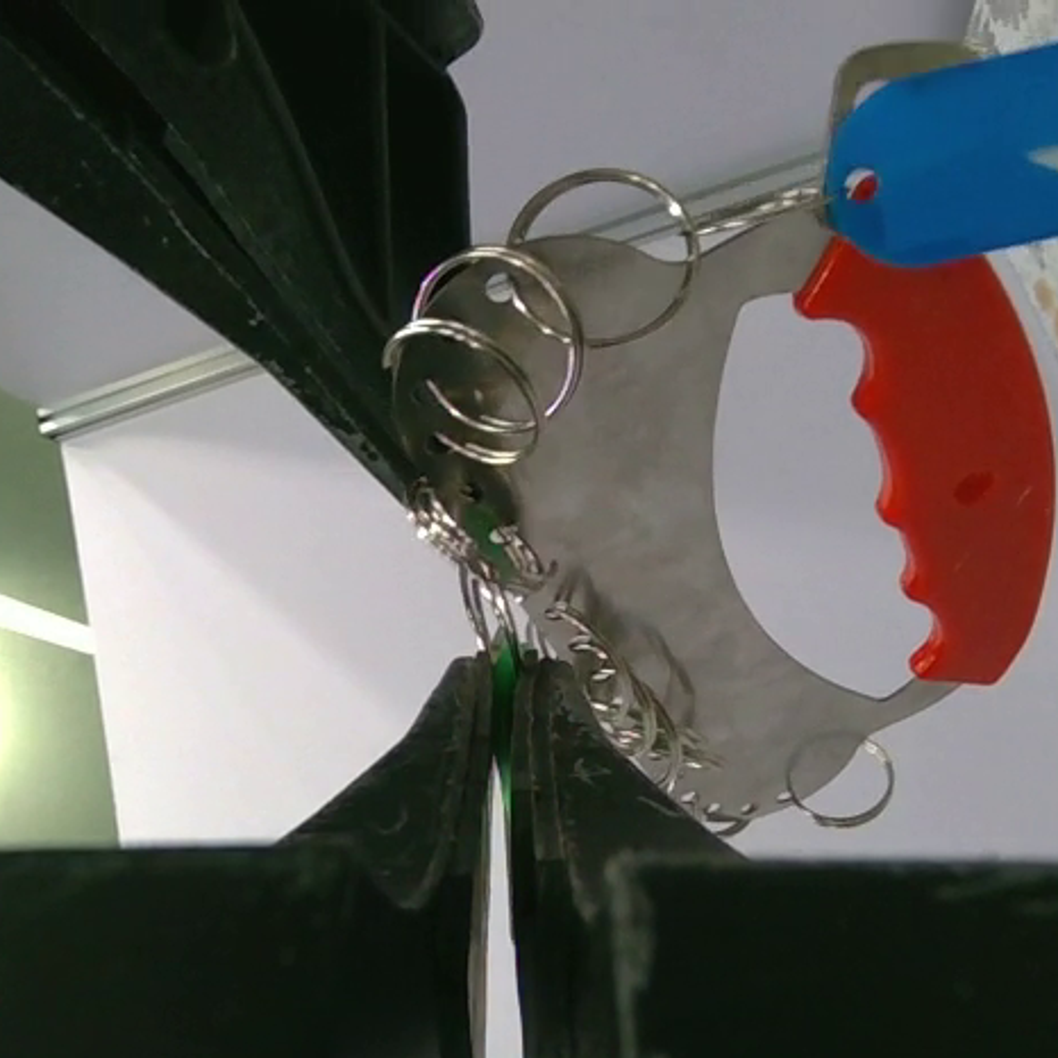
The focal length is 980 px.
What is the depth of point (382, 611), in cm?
92.2
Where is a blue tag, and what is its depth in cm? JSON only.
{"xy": [1013, 148], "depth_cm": 10.4}
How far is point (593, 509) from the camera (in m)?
0.145
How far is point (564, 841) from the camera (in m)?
0.079
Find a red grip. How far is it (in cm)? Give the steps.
Position in the image: (947, 398)
Edge pixels: (884, 469), (1048, 417)
Size in pixels = √((1048 − 884)² + (469 − 417)²) = 172 px
Physical size ≈ 2.4 cm
Distance = focal length × physical size ÷ size in pixels = 980 × 2.4 ÷ 172 = 13.7 cm
